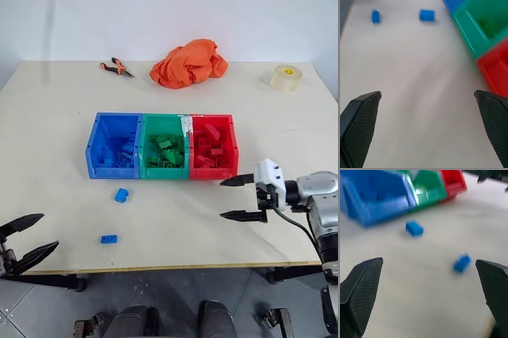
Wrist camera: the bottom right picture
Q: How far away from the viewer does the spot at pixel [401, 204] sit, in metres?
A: 0.266 metres.
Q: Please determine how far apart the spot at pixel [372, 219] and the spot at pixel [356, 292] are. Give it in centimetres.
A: Somewhere around 19.4 centimetres.
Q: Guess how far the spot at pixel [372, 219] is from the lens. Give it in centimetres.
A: 23.0 centimetres, roughly.
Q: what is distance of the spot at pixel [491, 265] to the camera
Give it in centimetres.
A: It's about 8.4 centimetres away.
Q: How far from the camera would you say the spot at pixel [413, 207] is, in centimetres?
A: The spot at pixel [413, 207] sits about 28.6 centimetres away.
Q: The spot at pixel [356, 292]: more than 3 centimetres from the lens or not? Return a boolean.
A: true
